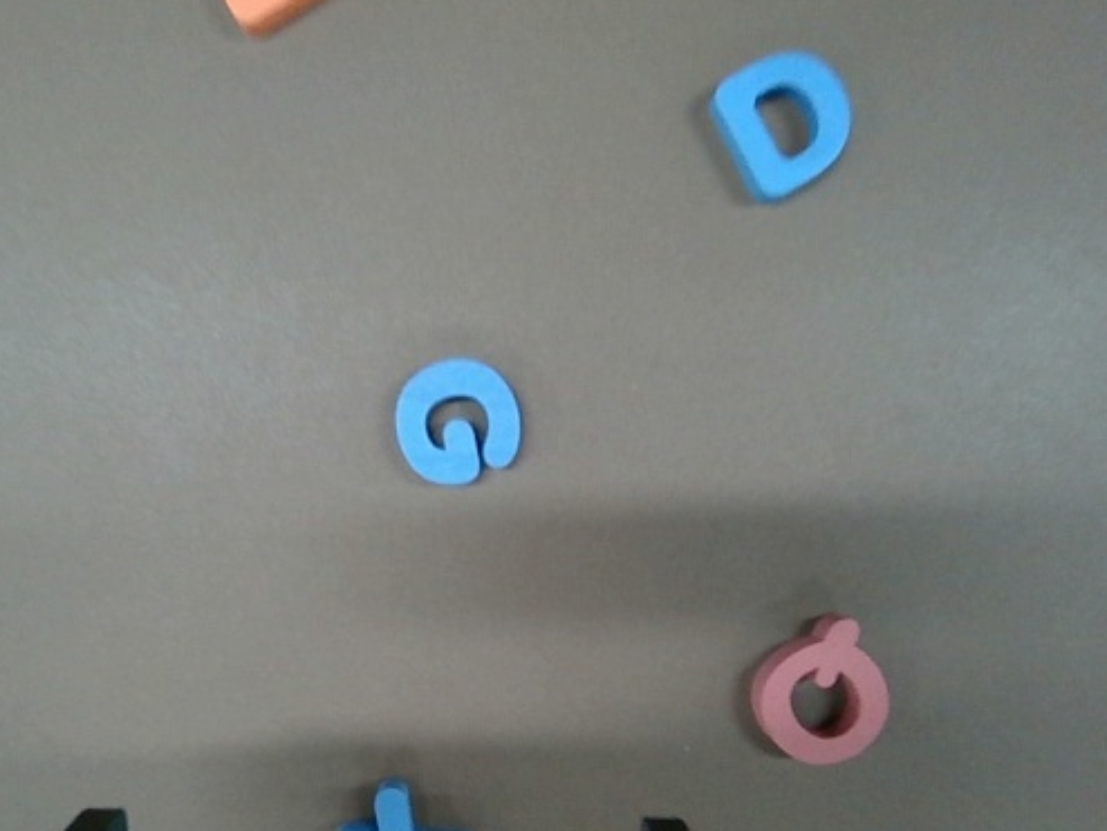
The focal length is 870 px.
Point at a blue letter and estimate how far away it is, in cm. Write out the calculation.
Position in the image: (803, 77)
Opposite edges: (757, 60), (816, 179)
Size in pixels = √((816 − 757)² + (179 − 60)²) = 133 px
Physical size ≈ 3.2 cm
Distance = focal length × physical size ÷ size in pixels = 870 × 3.2 ÷ 133 = 20.9 cm
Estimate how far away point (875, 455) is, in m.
0.23
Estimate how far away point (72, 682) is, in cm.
23.9
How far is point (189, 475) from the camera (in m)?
0.23
